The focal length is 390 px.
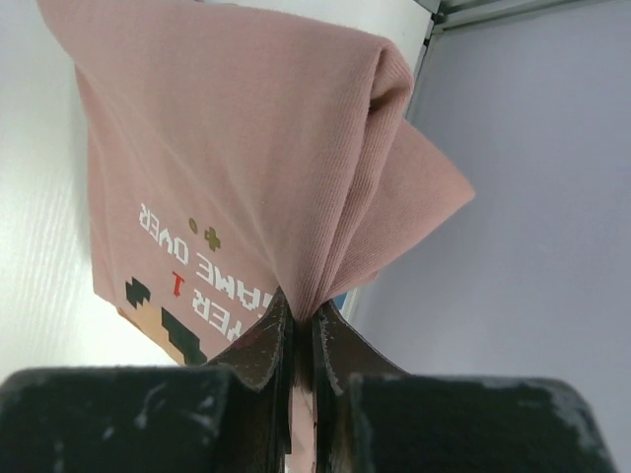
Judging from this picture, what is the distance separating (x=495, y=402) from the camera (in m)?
0.032

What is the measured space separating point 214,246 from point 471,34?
0.432 metres

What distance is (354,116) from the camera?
0.109 metres

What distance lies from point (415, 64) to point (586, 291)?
303 millimetres

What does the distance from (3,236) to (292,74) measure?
28.7 cm

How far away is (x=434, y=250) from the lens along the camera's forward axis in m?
0.457

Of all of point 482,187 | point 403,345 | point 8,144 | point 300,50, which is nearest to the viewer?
point 300,50

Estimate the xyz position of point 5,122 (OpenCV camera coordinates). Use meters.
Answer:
(-0.221, -0.084, 0.272)

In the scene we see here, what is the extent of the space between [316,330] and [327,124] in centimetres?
5.9

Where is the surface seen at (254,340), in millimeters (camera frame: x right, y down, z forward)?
(-14, 24, 91)

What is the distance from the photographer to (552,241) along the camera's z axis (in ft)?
1.148

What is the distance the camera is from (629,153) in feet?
1.018

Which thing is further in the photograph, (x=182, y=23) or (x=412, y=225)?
(x=182, y=23)

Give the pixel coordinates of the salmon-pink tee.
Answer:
(227, 148)

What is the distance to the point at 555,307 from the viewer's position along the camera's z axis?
34.1 cm

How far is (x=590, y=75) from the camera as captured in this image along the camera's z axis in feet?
1.122

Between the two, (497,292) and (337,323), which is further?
(497,292)

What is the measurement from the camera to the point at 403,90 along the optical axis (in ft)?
0.366
